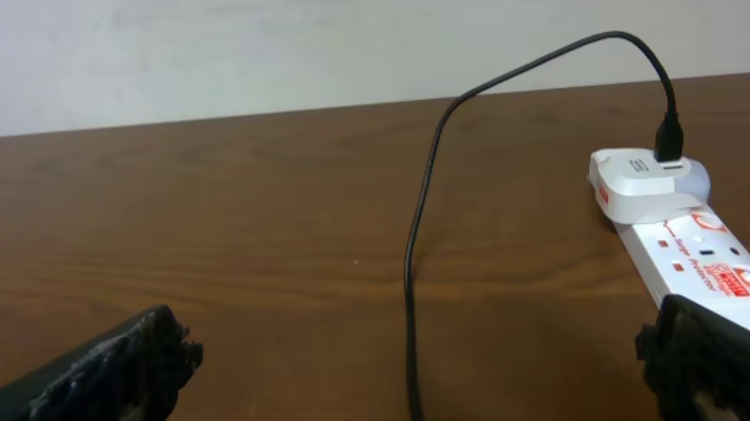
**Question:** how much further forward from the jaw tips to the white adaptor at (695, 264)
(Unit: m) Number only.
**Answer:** 0.169

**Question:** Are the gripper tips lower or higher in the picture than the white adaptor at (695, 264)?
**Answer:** lower

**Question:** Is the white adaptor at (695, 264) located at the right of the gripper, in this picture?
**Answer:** yep

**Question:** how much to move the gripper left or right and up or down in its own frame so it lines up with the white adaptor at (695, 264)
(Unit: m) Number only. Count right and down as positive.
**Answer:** (0.177, 0.099)

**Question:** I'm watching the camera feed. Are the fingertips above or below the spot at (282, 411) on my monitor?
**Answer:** above

